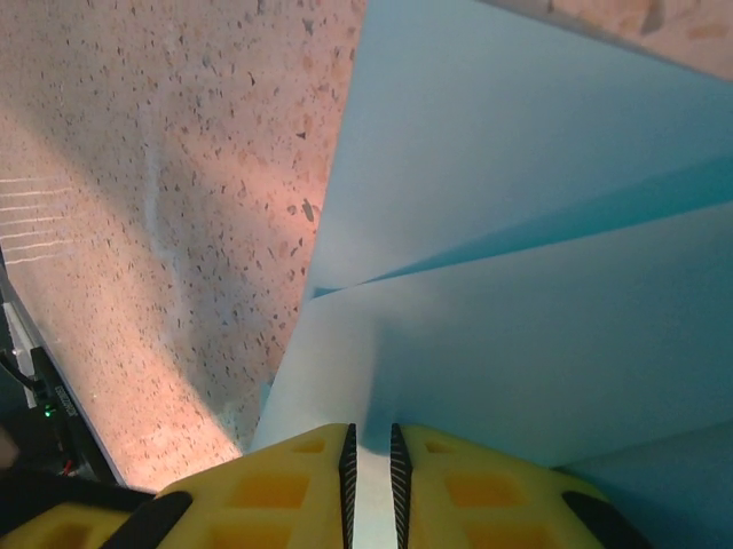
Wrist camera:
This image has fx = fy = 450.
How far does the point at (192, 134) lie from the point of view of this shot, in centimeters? 12.9 centimeters.
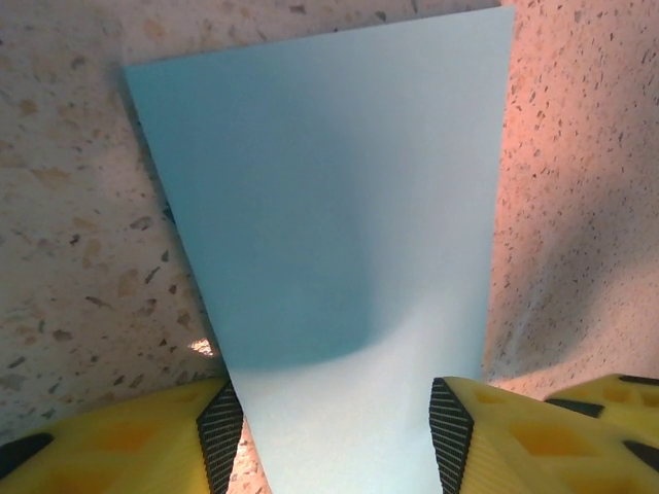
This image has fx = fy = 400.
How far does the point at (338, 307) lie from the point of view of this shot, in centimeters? 10.3 centimeters.
